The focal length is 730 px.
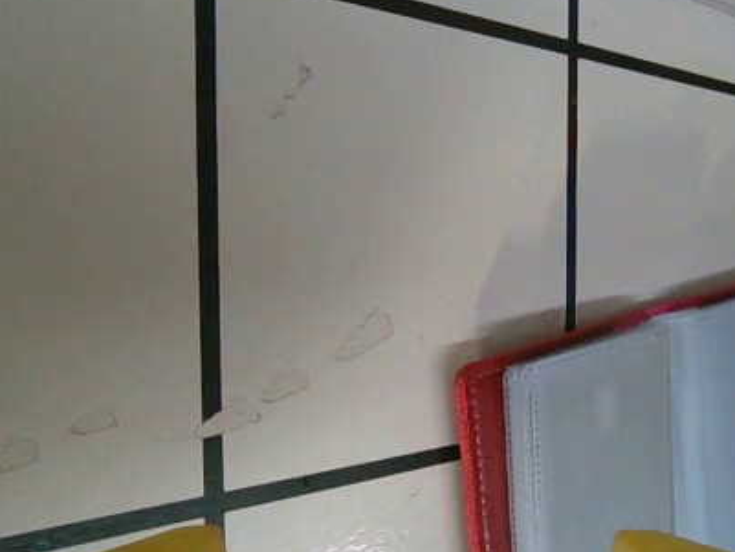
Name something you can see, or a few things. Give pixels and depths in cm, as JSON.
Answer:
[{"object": "card holder", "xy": [647, 497], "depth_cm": 19.4}]

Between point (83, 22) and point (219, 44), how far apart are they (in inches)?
0.92

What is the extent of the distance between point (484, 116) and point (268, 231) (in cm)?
6.3

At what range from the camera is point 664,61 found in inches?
8.27

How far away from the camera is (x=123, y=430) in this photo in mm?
127

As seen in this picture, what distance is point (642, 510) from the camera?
0.19m

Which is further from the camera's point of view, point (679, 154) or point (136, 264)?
point (679, 154)

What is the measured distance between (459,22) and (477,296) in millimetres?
63

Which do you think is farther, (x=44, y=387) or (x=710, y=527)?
(x=710, y=527)

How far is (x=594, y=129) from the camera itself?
193mm

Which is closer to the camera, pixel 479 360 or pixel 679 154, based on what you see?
pixel 479 360

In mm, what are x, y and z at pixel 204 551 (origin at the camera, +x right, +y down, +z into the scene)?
(-19, 32, 84)

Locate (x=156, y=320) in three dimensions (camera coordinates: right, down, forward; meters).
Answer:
(-0.037, 0.008, 0.129)

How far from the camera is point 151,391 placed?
12.9 centimetres

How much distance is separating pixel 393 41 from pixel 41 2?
69 millimetres

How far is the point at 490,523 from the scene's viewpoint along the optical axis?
6.51 inches

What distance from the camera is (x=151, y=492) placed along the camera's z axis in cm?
12.9

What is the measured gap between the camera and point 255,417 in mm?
140
